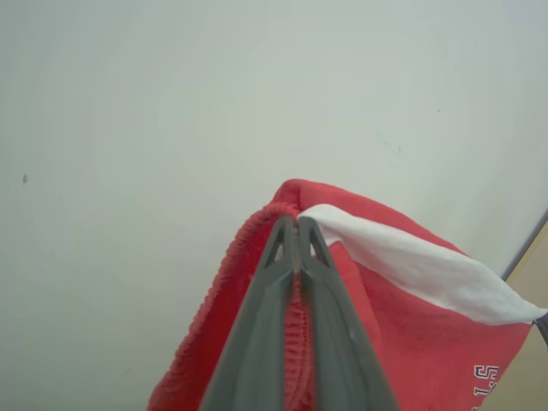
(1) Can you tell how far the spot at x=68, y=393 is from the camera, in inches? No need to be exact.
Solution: roughly 14 inches
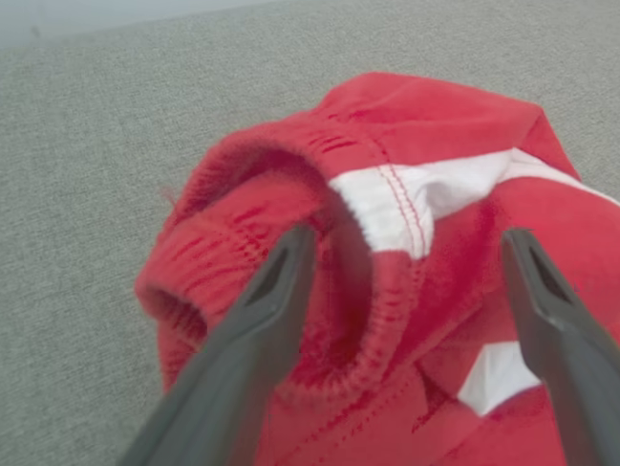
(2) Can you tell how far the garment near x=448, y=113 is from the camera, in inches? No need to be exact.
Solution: roughly 5 inches
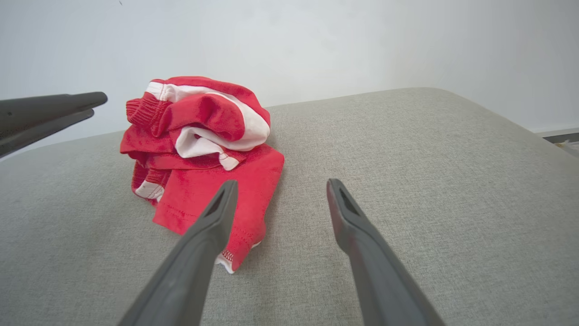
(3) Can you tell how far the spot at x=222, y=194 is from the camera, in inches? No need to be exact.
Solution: roughly 4 inches
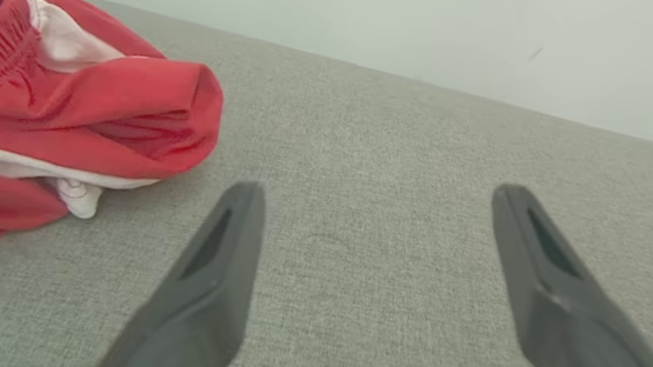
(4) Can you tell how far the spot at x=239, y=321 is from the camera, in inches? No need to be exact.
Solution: roughly 3 inches
